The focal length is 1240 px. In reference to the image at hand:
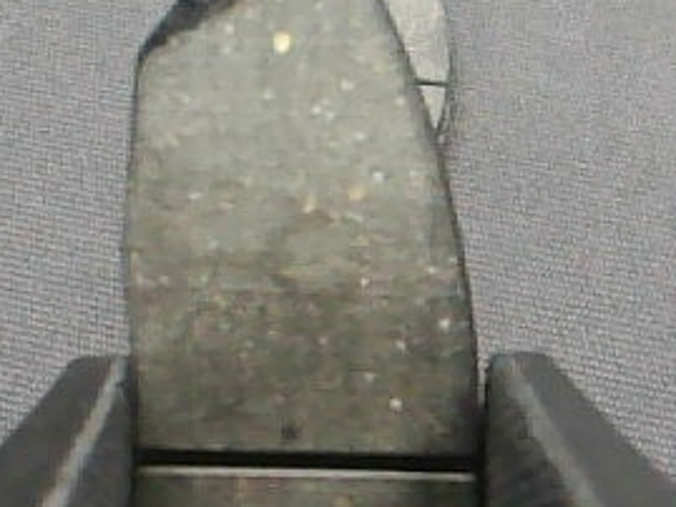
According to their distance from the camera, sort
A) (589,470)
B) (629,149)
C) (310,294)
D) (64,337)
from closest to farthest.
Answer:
(589,470) < (310,294) < (64,337) < (629,149)

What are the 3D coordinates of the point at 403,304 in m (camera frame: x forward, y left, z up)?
(0.118, -0.006, -0.005)

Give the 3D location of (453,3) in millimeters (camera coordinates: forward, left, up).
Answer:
(403, -38, 82)

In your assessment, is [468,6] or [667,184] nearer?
[667,184]

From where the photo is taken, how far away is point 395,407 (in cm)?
11.8

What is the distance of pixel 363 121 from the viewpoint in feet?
0.387

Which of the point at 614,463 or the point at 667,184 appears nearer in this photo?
the point at 614,463

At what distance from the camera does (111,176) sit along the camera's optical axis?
0.369m

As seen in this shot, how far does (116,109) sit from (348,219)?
276 mm

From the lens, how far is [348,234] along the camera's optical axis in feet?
0.386

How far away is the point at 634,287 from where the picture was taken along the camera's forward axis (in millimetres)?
350

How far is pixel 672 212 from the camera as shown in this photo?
1.189 ft

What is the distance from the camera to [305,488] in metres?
0.117

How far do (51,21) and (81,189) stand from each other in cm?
6.9

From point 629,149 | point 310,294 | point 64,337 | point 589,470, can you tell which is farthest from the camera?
point 629,149

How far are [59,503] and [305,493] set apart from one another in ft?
0.104

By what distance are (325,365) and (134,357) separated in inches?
0.70

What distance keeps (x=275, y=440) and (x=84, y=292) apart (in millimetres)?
242

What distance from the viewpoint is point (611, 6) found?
40.2 cm

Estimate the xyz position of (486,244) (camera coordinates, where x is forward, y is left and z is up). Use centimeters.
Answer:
(35.7, -4.2, 0.3)

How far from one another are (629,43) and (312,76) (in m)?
0.297

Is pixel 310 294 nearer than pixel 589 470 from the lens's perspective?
No

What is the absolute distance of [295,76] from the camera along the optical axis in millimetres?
117
